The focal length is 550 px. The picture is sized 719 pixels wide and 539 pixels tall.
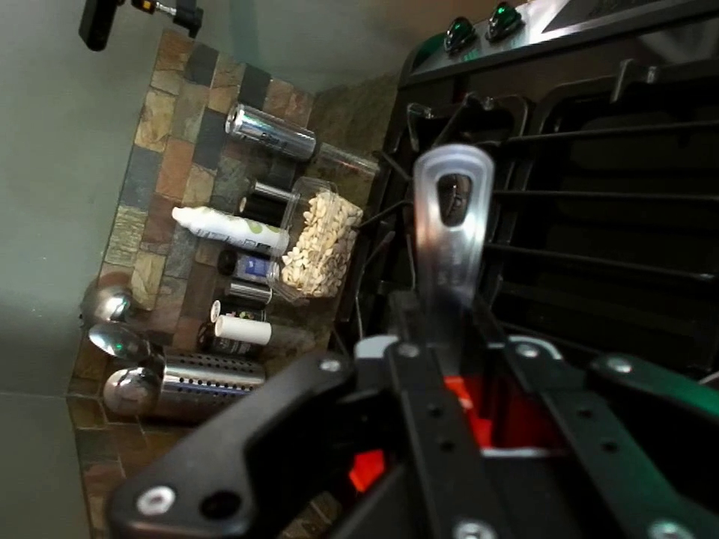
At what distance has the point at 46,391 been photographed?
863mm

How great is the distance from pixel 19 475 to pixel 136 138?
53.1 centimetres

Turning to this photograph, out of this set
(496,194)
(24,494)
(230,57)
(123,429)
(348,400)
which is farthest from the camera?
(230,57)

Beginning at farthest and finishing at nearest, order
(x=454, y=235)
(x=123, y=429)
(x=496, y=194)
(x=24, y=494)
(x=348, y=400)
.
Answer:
1. (x=123, y=429)
2. (x=24, y=494)
3. (x=496, y=194)
4. (x=454, y=235)
5. (x=348, y=400)

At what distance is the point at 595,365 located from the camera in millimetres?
124

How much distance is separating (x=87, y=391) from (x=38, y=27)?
57.1 cm

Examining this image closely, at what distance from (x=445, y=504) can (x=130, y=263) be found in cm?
91.4

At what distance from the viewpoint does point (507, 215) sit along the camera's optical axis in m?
0.52

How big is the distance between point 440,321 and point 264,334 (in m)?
0.83

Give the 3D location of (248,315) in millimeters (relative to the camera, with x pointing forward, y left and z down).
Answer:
(973, 199, 82)

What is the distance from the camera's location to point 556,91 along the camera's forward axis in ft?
1.69

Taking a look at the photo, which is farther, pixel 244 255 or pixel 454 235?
pixel 244 255

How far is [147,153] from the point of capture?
903mm

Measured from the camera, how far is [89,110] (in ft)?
2.79

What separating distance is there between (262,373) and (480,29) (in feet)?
2.26

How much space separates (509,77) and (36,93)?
2.230ft

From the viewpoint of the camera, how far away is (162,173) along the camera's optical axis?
3.004ft

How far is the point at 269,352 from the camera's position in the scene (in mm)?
975

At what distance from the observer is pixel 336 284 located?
0.81 meters

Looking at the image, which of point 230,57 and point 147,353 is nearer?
point 147,353

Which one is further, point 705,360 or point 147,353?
point 147,353

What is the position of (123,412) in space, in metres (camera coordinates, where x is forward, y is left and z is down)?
(0.834, 0.365, 0.222)

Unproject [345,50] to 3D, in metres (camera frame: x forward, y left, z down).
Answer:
(1.045, 0.027, -0.416)
